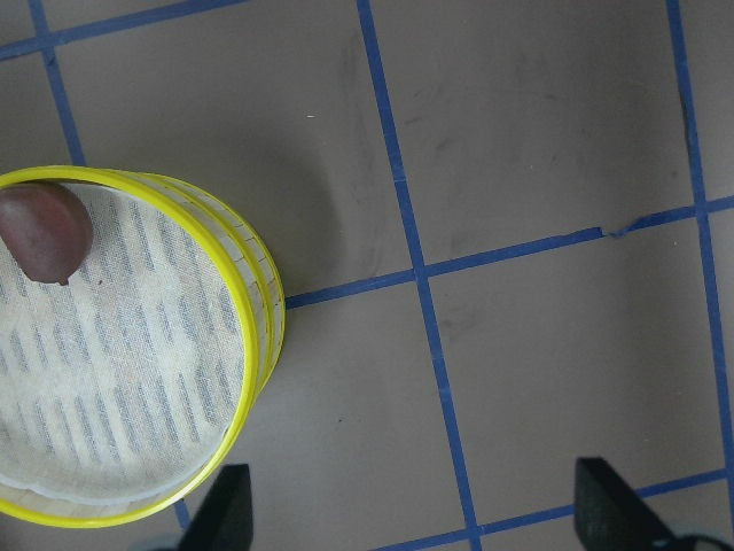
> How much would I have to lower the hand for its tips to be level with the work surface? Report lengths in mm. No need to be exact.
~279 mm
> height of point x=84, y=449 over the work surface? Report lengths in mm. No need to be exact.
~87 mm
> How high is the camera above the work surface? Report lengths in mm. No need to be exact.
~427 mm
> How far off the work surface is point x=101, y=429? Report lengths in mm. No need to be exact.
~87 mm
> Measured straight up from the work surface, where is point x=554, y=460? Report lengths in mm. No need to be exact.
~0 mm
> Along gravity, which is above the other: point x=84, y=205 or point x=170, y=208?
point x=170, y=208
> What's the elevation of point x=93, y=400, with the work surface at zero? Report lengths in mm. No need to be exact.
~86 mm
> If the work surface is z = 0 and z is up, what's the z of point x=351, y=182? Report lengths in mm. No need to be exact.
~0 mm
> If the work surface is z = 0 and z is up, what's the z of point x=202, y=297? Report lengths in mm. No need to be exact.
~86 mm
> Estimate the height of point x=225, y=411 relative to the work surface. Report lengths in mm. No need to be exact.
~88 mm
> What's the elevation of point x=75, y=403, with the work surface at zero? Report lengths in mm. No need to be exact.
~86 mm
